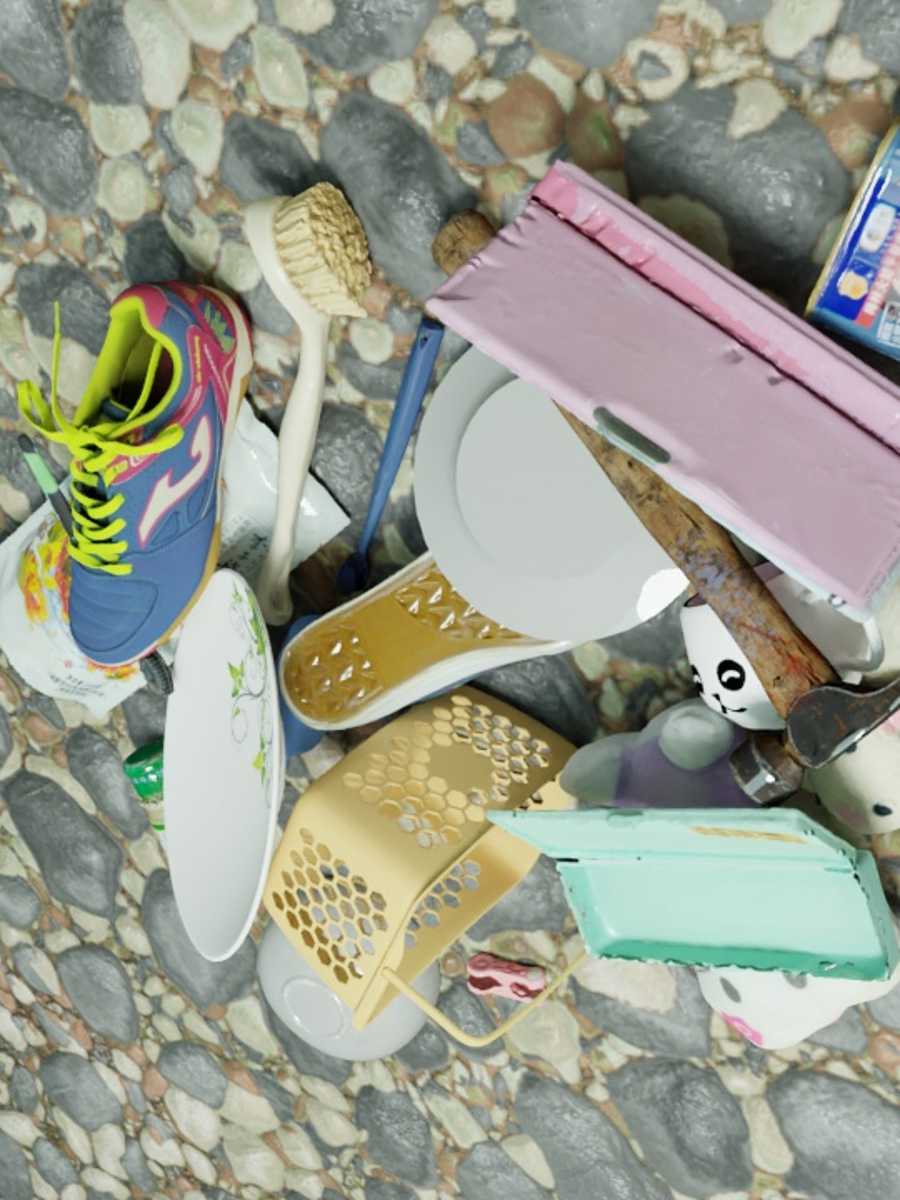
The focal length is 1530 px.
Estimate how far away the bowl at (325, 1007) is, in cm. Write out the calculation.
Edges: (258, 977), (427, 1023)
True size parallel to the image plane ≈ 12.2 cm
Size in the image = √((427 − 258)² + (1023 − 977)²) = 175 px
Depth = focal length × true size / size in the image = 1530 × 12.2 / 175 = 106.7 cm
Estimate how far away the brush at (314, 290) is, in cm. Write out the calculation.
Edges: (268, 197), (284, 621)
True size parallel to the image plane ≈ 24.1 cm
Size in the image = √((284 − 268)² + (621 − 197)²) = 424 px
Depth = focal length × true size / size in the image = 1530 × 24.1 / 424 = 87.0 cm
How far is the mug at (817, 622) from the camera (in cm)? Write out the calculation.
Edges: (702, 702), (873, 618)
True size parallel to the image plane ≈ 9.4 cm
Size in the image = √((873 − 702)² + (702 − 618)²) = 191 px
Depth = focal length × true size / size in the image = 1530 × 9.4 / 191 = 75.3 cm
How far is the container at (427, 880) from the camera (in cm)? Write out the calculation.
Edges: (467, 687), (467, 1046)
True size parallel to the image plane ≈ 20.7 cm
Size in the image = 1046 − 687 = 359 px
Depth = focal length × true size / size in the image = 1530 × 20.7 / 359 = 88.2 cm
